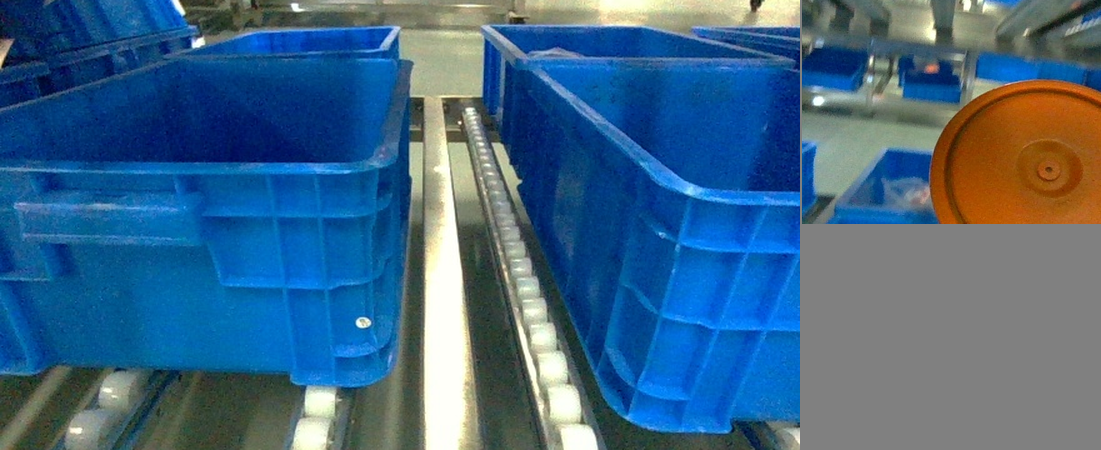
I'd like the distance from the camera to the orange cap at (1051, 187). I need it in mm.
Its depth is about 62 millimeters.
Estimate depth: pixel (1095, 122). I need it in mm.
It's about 66 millimeters away.
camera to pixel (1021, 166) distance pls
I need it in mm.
I'd estimate 65 millimeters.
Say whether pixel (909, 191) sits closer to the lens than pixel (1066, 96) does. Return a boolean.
False
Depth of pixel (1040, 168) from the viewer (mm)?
Its depth is about 64 millimeters.
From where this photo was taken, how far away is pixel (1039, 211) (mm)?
It's roughly 61 millimeters from the lens.
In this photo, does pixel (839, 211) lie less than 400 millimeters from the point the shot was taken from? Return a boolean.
False
